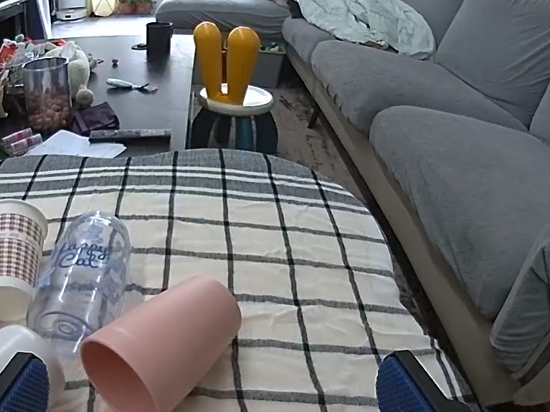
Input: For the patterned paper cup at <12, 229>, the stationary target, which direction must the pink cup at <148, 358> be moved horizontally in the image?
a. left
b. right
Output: a
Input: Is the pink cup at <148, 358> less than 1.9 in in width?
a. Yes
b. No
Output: b
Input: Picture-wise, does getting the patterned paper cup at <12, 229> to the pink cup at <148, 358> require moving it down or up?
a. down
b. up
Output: a
